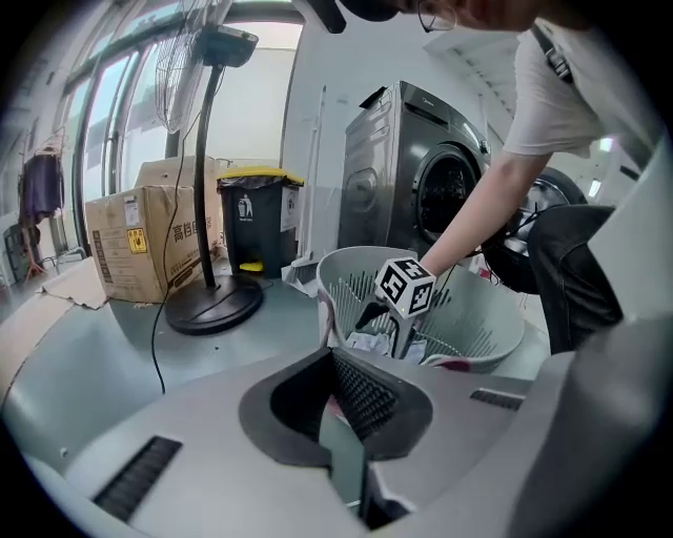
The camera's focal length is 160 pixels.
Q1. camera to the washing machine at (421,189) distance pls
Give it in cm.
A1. About 44.4 centimetres from the camera.

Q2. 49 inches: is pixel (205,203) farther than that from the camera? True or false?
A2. false

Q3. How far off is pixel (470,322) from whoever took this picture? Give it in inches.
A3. Close to 11.2 inches.

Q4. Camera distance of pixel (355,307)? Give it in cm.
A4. It's about 39.7 centimetres away.

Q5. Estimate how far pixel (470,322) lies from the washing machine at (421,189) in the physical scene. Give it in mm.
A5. Somewhere around 412 millimetres.

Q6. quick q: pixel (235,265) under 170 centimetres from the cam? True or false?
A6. true

